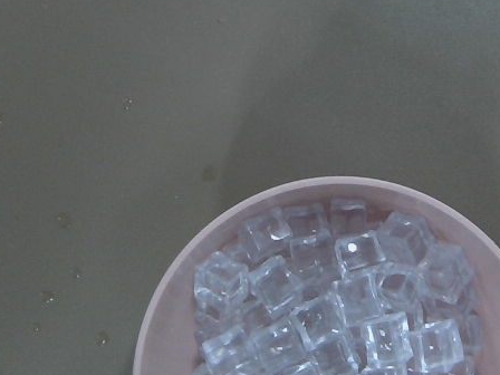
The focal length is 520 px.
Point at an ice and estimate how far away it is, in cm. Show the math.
Location: (384, 334)
Edge pixels: (382, 316), (391, 365)
Size in the image = √((391 − 382)² + (365 − 316)²) = 50 px
Physical size ≈ 2.7 cm
Depth = focal length × physical size / size in the image = 520 × 2.7 / 50 = 28.1 cm
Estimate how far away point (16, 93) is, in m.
0.352
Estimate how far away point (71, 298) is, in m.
0.348
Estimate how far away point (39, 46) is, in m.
0.353
